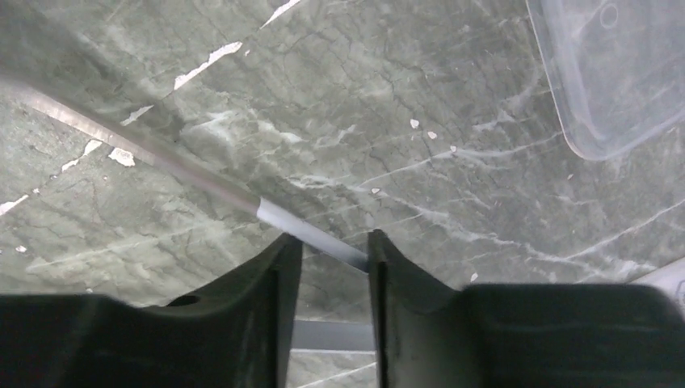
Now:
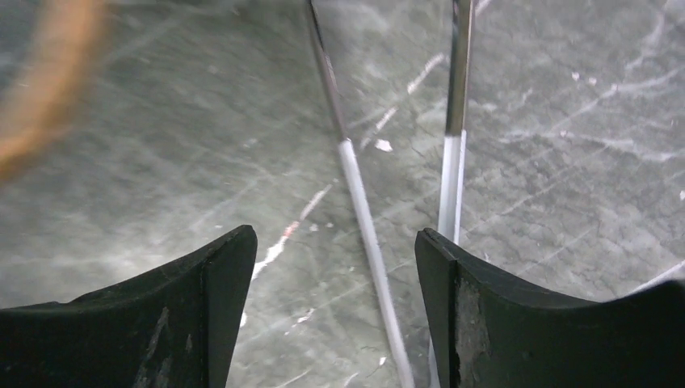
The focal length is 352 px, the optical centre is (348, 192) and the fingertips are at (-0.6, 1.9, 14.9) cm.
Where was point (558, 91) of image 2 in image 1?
[386, 138]
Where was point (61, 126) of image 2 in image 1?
out of view
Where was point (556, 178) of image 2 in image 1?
[350, 240]
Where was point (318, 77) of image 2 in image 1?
out of view
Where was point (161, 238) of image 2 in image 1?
out of view
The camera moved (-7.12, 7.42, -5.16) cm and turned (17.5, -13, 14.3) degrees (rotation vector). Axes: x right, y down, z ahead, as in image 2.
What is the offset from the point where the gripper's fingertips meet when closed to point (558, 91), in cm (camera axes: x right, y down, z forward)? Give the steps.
Match in image 1: (386, 138)
Lens distortion: small
With the camera's turn undone = (386, 138) rotated by (-17.5, 13, -14.3) degrees = (468, 227)
Parallax in y = 227 − 91 = 136 px
Pixels from centre = 227 − 192 = 35 px
Depth = (focal length × move down − pixels from centre × move ahead) / parallax = (352 × 7.42 − 35 × (-5.16)) / 136 = (2611.84 − (-180.6)) / 136 = 2792.44 / 136 = 20.5 cm
Right of the camera ≈ 12.4 cm
Down from the camera ≈ -5.9 cm
From the fingertips = (right, down, depth) − fingertips = (12.4, -5.9, 20.5) − (-0.6, 1.9, 14.9) = (13.0, -7.8, 5.6) cm
Is that point where the fingertips would close? no
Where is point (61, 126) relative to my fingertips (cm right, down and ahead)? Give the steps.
Match in image 1: out of view, so can't triangulate
Depth by eye ≈ 19.1 cm
Right of the camera ≈ -15.8 cm
Down from the camera ≈ -3.6 cm
From the fingertips = (right, down, depth) − fingertips = (-15.8, -3.6, 19.1) − (-0.6, 1.9, 14.9) = (-15.2, -5.5, 4.2) cm
Is that point where the fingertips would close? no
